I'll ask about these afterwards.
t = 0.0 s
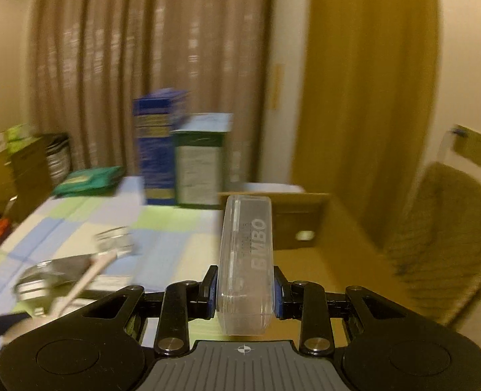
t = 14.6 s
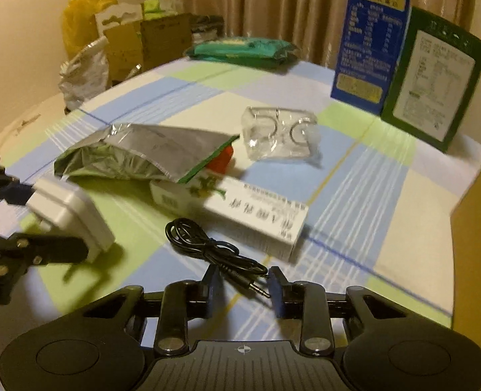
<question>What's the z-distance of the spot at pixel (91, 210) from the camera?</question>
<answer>0.138 meters</answer>
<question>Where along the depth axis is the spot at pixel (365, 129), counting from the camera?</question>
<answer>0.298 meters</answer>
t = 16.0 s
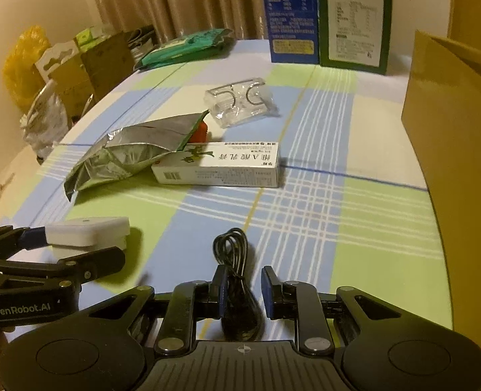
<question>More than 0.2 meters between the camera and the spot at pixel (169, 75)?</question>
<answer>yes</answer>
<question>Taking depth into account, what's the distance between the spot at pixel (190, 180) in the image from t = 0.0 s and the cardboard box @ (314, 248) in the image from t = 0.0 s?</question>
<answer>0.311 meters</answer>
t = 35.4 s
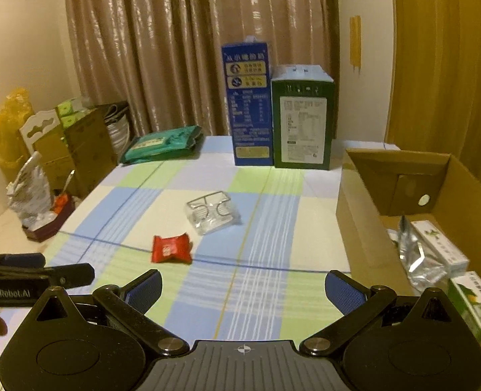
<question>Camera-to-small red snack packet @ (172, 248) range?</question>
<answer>0.349 meters</answer>
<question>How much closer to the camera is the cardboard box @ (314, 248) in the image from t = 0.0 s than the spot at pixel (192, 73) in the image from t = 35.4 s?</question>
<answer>0.810 meters</answer>
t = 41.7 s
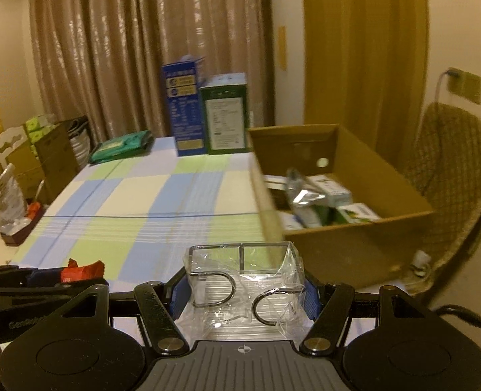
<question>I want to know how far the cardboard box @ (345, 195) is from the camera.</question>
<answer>0.401 meters</answer>
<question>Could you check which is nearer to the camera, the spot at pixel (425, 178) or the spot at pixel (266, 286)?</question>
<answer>the spot at pixel (266, 286)</answer>
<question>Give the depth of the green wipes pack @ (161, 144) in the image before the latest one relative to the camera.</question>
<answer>0.593 meters</answer>
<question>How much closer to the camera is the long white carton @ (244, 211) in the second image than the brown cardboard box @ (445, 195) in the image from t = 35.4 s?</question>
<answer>0.150 meters</answer>
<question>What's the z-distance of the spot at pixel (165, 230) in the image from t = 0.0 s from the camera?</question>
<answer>0.518 meters</answer>
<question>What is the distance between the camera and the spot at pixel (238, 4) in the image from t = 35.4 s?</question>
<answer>1.072 meters</answer>
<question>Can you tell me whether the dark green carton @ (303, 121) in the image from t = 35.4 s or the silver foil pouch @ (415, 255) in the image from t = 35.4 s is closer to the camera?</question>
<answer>the silver foil pouch</answer>
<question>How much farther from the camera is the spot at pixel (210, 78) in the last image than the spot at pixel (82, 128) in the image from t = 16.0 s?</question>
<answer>0.322 meters</answer>
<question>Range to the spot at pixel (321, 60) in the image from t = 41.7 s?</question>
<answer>0.675 meters</answer>
